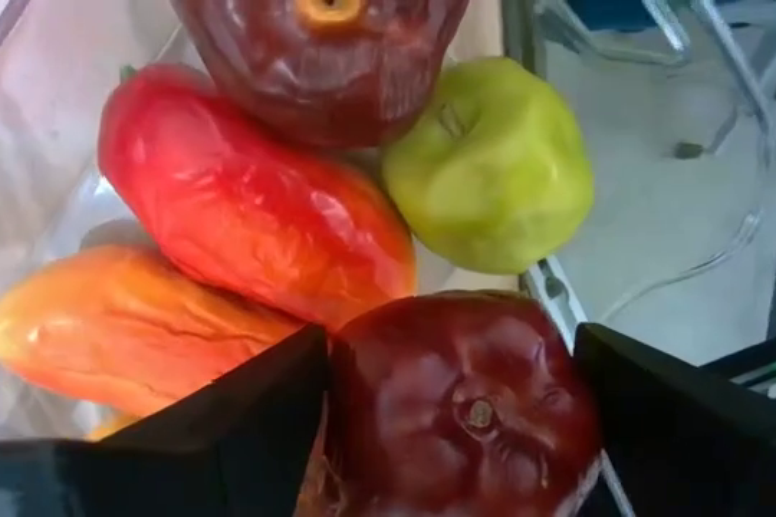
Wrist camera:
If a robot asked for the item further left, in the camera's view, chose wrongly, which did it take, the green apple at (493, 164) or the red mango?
the green apple
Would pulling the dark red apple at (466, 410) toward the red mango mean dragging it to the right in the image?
no
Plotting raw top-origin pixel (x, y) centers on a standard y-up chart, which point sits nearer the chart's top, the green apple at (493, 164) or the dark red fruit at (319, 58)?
the green apple
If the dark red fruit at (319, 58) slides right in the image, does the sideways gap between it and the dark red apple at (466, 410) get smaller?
yes
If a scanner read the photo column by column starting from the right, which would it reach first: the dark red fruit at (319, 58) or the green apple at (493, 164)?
the green apple
